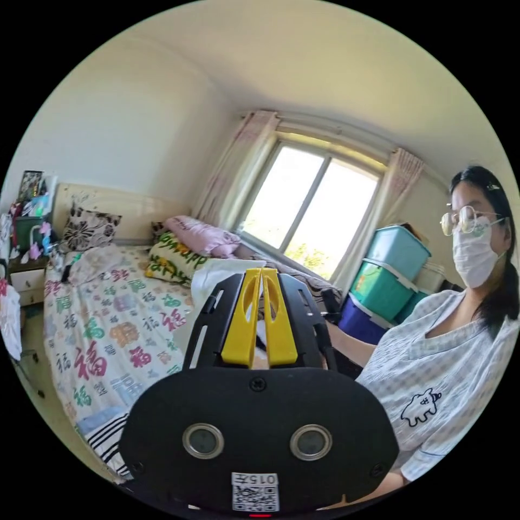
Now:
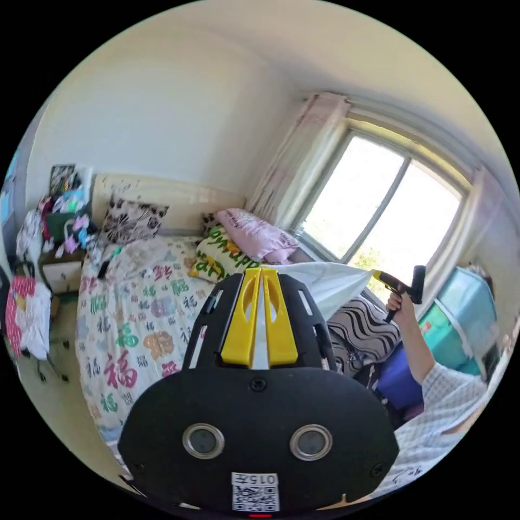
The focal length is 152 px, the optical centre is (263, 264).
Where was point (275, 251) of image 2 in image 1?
[220, 245]
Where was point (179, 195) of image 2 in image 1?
[131, 205]
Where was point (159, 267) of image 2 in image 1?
[116, 270]
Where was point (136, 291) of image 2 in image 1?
[97, 291]
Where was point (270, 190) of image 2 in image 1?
[212, 197]
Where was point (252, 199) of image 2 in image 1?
[196, 207]
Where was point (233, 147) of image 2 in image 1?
[179, 160]
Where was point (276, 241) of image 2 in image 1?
[220, 238]
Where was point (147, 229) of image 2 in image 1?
[104, 236]
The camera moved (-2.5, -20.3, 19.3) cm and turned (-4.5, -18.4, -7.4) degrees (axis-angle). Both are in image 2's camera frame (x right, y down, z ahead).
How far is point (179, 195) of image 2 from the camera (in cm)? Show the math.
In image 1: (131, 205)
Lens distortion: too large to triangulate
Depth ≈ 146.5 cm
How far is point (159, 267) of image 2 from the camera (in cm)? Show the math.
In image 1: (116, 270)
Lens distortion: too large to triangulate
Depth ≈ 116.0 cm
